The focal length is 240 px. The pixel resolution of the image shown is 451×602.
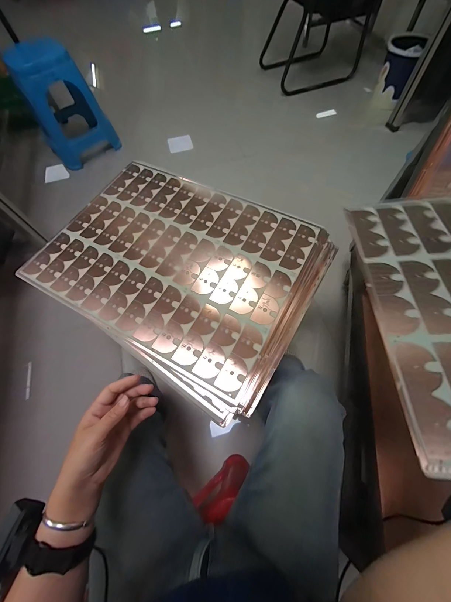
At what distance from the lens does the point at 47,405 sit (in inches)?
36.69

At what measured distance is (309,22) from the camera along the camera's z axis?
1.668 m

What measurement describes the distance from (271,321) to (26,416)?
3.343ft

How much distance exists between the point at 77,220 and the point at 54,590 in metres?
0.600

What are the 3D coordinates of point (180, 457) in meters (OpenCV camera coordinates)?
(-0.150, 0.519, 0.801)

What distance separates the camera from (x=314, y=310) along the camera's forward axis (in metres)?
0.986

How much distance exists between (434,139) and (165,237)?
0.578 meters

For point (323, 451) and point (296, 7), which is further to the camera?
point (296, 7)

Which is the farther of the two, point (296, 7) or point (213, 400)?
point (296, 7)

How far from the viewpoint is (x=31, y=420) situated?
894mm

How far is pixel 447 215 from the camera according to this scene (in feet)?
1.254

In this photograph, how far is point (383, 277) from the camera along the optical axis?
1.121 feet

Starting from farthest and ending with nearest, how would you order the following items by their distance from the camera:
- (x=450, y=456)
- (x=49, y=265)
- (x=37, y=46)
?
(x=37, y=46)
(x=49, y=265)
(x=450, y=456)

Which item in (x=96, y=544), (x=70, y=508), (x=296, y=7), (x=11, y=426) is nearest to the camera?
(x=70, y=508)

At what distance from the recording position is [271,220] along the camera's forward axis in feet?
1.724

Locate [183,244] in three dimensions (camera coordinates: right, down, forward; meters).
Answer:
(-0.088, -0.119, 0.512)

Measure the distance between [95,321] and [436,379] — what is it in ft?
1.667

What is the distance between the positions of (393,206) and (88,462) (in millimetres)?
590

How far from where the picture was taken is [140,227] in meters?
0.536

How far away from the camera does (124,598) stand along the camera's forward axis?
0.362 meters

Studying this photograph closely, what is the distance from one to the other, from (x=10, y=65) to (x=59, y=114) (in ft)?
1.842

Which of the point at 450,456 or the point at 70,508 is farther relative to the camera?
the point at 70,508

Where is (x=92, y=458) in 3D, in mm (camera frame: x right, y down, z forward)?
(-160, 190, 292)
